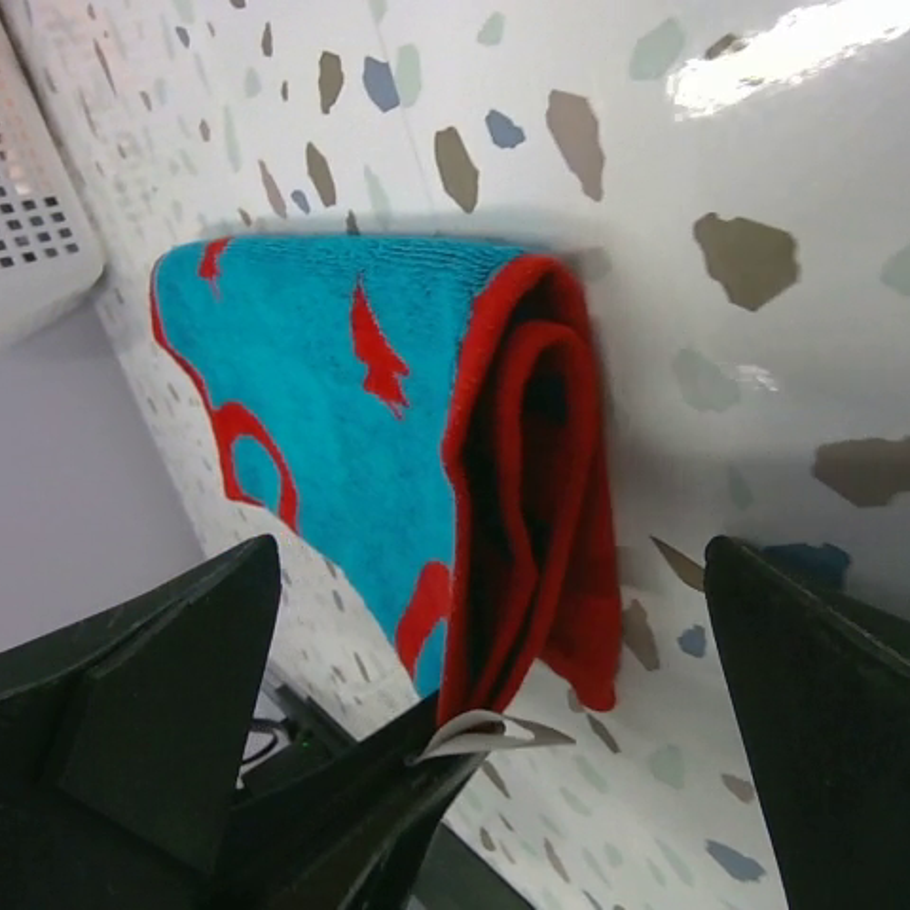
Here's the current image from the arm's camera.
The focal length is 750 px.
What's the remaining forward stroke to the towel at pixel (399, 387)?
59 mm
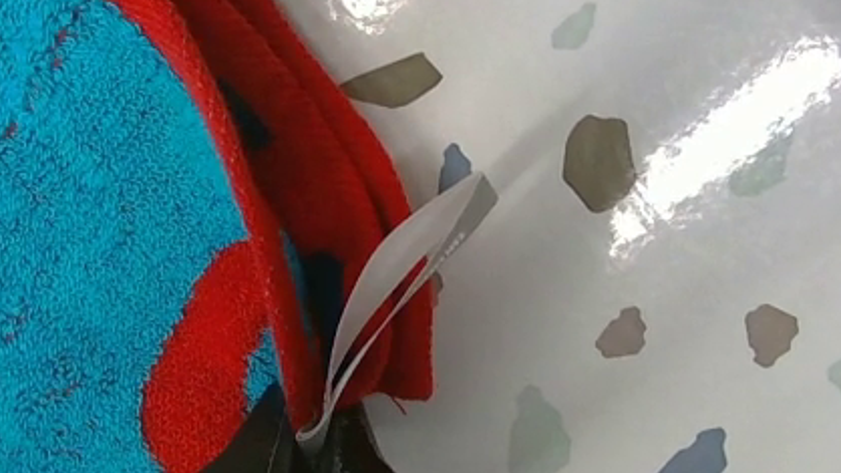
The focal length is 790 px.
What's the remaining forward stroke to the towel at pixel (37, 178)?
24 mm
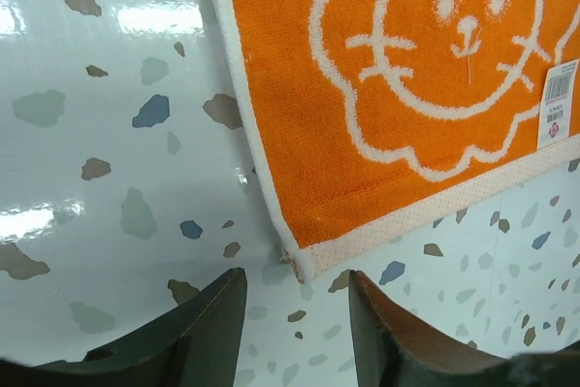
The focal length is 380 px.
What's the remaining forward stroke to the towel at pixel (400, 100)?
78 mm
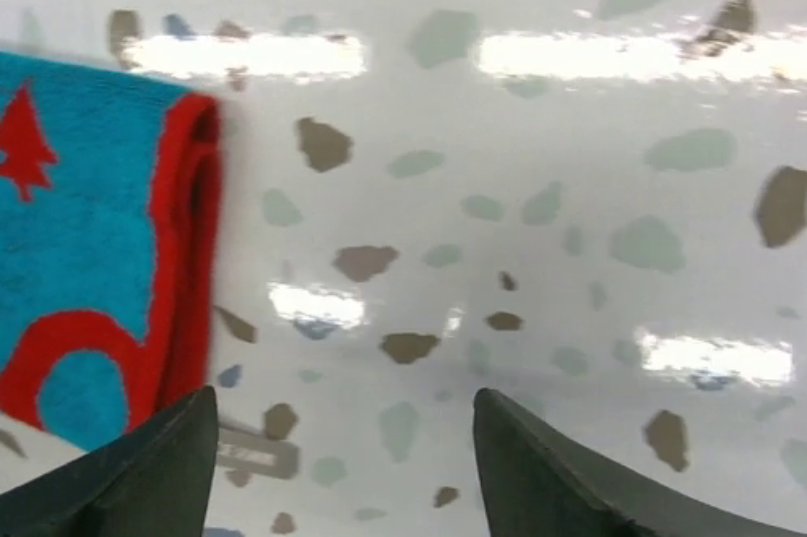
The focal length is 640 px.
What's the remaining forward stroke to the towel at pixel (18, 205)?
96 mm
